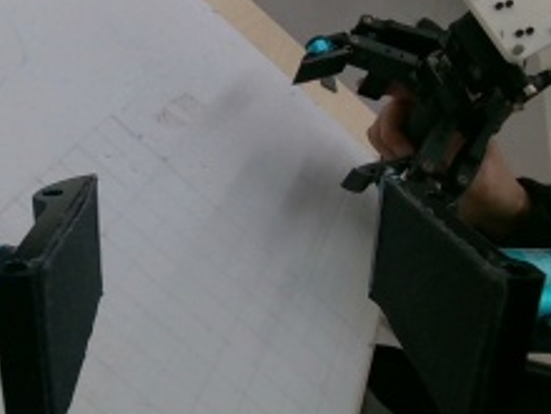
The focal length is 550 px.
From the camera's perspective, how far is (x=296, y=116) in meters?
0.49

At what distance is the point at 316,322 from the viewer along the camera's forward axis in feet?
1.24

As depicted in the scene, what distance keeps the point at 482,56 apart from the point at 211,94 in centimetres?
19.1

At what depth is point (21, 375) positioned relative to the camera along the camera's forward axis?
69 mm

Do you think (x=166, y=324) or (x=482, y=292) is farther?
(x=166, y=324)

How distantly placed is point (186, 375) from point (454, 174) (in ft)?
0.68

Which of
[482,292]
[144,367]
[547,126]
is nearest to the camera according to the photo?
[482,292]

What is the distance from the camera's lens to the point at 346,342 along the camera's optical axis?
1.271ft

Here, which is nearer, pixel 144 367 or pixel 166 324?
pixel 144 367

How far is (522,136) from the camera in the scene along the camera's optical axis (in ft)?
10.49

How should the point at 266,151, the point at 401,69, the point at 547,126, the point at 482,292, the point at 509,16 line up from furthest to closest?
the point at 547,126
the point at 266,151
the point at 401,69
the point at 509,16
the point at 482,292

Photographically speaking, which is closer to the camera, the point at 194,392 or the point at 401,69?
the point at 194,392

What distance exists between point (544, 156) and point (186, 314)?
3.31 meters

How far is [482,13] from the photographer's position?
0.34 m

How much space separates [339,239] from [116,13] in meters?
0.25

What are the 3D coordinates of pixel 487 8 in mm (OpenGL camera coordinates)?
(123, 118, -342)

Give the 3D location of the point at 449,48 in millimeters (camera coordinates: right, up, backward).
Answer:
(111, 103, -373)

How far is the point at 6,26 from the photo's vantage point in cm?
32.8

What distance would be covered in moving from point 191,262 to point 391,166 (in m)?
0.14

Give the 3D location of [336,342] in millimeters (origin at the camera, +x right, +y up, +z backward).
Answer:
(39, -91, -381)

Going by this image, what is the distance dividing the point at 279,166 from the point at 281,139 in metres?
0.03

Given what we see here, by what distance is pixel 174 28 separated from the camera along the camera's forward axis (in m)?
0.44

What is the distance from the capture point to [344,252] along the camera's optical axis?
0.44 m
